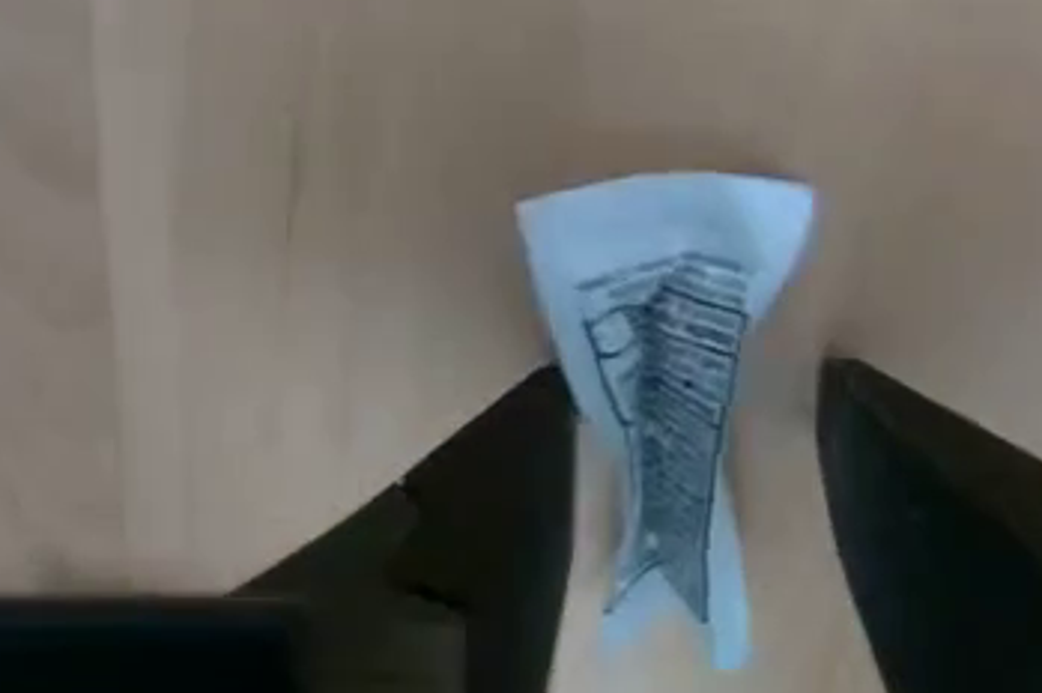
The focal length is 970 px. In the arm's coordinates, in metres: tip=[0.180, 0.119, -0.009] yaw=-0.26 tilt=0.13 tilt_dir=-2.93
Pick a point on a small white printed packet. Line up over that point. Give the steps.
Small white printed packet: at (670, 392)
Spot straight below the gripper: (693, 396)
Gap right in the image ~ -0.003 m
Gap up in the image ~ 0.003 m
Image right, in the arm's axes = (cos(yaw), sin(yaw)) = (cos(-0.26), sin(-0.26)) = (0.966, -0.257)
Image up, in the arm's axes = (-sin(yaw), cos(yaw)) = (0.257, 0.966)
Move = gap right * image right + gap up * image up = -0.003 * (0.966, -0.257) + 0.003 * (0.257, 0.966) = (-0.002, 0.004) m
Goal = tip + move = (0.180, 0.119) + (-0.002, 0.004) = (0.178, 0.123) m
Distance to move = sqrt((-0.002)**2 + 0.004**2) = 0.004 m
Lined up to begin with (within 0.02 m)? 0.004 < 0.02, so yes
